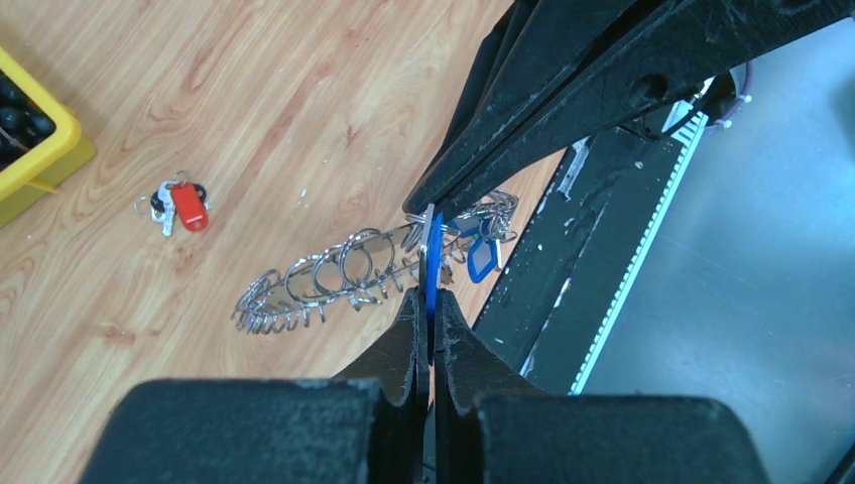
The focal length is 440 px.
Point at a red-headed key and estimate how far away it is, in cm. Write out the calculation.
Location: (191, 211)
Endpoints: (182, 184), (197, 230)
Size in the image = √((197 - 182)² + (230 - 184)²) = 48 px
True size ≈ 4.5 cm
Depth = focal length × true size / size in the image = 440 × 4.5 / 48 = 41.2 cm
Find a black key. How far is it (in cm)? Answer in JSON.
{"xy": [158, 207], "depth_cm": 40.4}
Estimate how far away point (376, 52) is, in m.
0.456
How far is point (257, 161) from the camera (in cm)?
42.6
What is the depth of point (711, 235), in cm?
48.8
